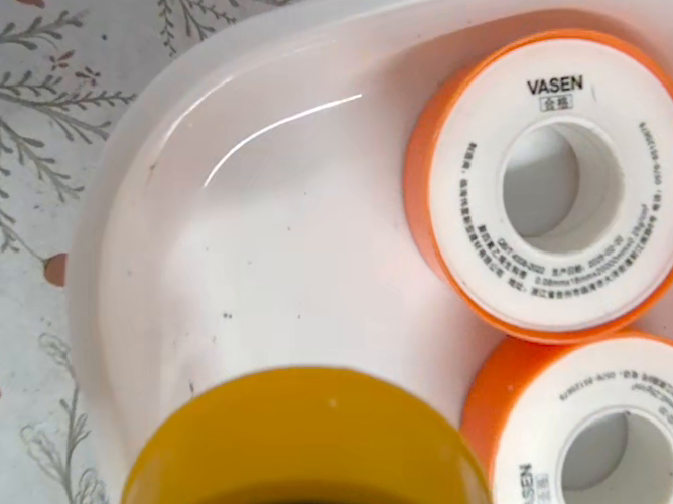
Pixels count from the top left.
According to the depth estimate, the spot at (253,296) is 181 millimetres from the camera.
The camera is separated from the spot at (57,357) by 184 millimetres.
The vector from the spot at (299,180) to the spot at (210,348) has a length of 47 millimetres.
